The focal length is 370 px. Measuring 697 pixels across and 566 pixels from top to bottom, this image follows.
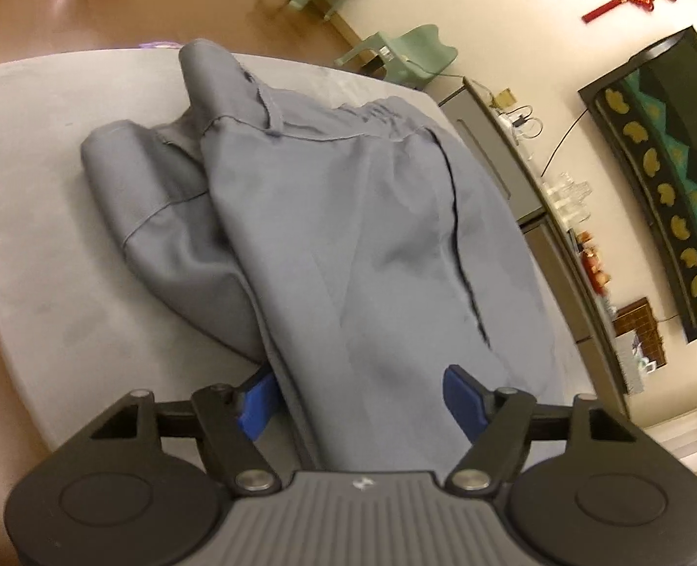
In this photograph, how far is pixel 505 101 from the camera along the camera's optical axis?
142.9 cm

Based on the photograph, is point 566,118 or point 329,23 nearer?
point 566,118

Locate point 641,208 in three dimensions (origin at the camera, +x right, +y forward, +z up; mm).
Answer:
(1381, 1287, 364)

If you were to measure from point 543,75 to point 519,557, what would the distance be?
6.156 feet

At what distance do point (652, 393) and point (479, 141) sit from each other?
68.91 inches

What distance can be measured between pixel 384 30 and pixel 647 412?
2701mm

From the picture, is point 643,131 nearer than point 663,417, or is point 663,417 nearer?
point 643,131

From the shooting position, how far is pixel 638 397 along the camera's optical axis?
5.149ft

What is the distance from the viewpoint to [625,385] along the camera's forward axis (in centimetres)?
133.2

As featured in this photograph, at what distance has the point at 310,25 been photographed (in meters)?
1.537

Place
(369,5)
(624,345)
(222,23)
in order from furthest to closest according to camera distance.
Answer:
(369,5) > (624,345) > (222,23)

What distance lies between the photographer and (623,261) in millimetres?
1445

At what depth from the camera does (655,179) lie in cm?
116.9

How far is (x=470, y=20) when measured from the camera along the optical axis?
1391mm

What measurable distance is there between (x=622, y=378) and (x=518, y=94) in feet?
4.769

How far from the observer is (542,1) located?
3.794 ft

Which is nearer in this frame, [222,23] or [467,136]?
[222,23]

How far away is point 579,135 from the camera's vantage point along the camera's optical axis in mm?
1364

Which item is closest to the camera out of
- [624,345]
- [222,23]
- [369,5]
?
[222,23]

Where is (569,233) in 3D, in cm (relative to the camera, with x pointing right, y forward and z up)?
(96.2, 137.2, 22.2)

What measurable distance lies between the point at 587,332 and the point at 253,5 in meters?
2.088

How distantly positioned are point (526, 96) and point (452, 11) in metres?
0.584

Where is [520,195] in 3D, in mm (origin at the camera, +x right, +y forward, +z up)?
(706, 1362, 367)
